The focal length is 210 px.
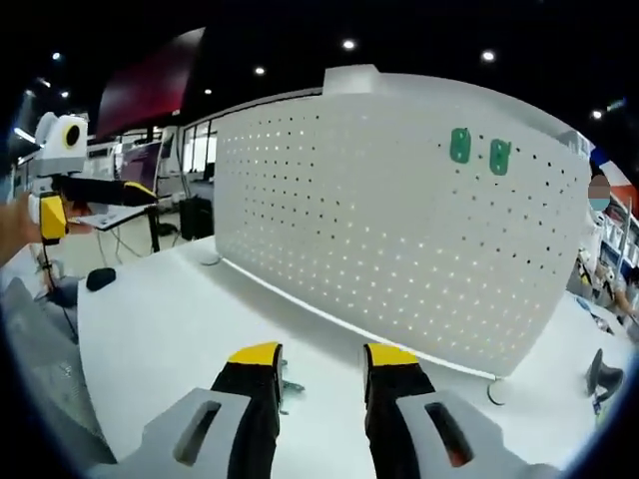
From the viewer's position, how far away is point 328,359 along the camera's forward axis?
0.277 metres

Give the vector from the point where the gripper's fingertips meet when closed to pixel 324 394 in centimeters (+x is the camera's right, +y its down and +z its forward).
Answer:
(-0.9, 13.1, 9.2)

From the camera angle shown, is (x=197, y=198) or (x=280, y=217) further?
(x=197, y=198)

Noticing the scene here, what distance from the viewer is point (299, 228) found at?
348mm

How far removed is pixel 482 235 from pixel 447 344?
0.567 ft

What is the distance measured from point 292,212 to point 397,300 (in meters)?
0.219

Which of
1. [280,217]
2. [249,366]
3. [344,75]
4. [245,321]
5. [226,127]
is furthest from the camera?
[344,75]

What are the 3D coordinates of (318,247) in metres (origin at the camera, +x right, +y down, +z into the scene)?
(-0.008, 0.001, 0.340)

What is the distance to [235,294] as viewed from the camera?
39.3 cm

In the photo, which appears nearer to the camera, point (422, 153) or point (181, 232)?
point (422, 153)

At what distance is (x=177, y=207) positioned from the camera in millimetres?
3704

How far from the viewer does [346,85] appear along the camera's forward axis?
2129 mm

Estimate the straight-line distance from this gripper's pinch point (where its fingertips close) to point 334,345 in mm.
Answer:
203

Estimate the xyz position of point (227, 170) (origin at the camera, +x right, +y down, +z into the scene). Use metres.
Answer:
(-0.215, -0.173, 0.417)

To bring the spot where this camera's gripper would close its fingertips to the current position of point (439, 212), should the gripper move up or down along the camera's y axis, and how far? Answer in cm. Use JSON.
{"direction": "up", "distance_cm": 9.8}

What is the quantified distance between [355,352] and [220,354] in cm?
20.4

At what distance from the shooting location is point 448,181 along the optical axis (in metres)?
0.210

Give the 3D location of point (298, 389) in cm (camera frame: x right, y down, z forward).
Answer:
(-3.1, 17.8, 21.9)

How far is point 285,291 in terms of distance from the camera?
41.1 centimetres

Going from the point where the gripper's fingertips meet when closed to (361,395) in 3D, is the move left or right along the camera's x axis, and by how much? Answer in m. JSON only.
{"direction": "right", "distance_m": 0.039}

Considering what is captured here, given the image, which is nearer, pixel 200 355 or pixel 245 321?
pixel 200 355

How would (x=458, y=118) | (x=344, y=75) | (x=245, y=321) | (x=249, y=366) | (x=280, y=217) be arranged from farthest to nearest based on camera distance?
(x=344, y=75), (x=280, y=217), (x=245, y=321), (x=458, y=118), (x=249, y=366)

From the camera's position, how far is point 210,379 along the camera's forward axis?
20.7 cm

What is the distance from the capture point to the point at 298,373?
9.74 inches

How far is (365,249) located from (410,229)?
72mm

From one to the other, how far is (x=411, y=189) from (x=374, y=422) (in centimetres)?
24.6

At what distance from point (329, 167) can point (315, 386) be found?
0.993 ft
